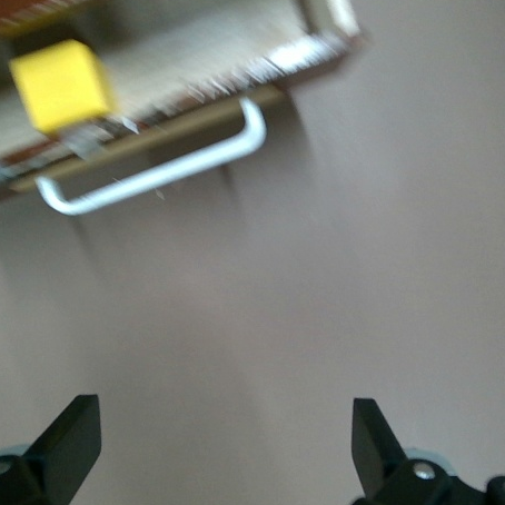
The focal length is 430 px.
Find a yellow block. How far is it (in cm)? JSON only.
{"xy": [61, 82], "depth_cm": 29.3}
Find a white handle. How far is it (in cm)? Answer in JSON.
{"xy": [247, 141], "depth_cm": 31.9}
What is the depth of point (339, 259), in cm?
47.1
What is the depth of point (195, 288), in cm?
47.1
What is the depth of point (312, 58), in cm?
29.2
